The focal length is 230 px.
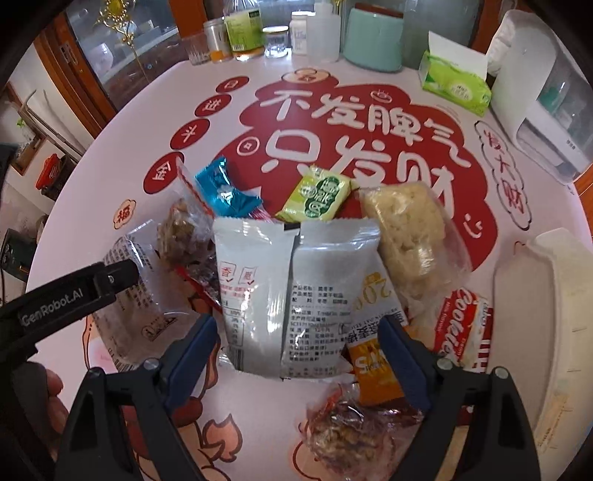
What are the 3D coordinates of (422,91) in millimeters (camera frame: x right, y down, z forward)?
(215, -282, 268)

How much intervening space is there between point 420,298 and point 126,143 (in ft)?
1.426

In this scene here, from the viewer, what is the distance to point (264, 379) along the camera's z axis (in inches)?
5.69

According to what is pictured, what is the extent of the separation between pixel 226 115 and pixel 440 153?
0.274 m

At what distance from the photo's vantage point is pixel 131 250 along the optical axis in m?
0.142

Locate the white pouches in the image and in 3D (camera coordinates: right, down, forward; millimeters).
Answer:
(292, 292), at (-2, 18, 107)

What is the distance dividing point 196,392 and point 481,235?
29.8cm

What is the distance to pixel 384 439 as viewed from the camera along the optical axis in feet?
0.374

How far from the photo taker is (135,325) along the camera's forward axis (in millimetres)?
122

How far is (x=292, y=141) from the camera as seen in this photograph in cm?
22.1

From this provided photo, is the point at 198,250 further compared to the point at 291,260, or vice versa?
the point at 198,250

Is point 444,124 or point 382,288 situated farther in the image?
point 444,124

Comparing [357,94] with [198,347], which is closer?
[198,347]

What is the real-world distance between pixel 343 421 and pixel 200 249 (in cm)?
15.6

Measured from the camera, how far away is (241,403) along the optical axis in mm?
138

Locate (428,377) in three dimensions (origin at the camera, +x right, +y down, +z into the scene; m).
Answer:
(0.046, 0.043, 0.060)

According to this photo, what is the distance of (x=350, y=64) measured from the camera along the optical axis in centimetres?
30.0

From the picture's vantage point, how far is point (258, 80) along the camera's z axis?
28.2cm
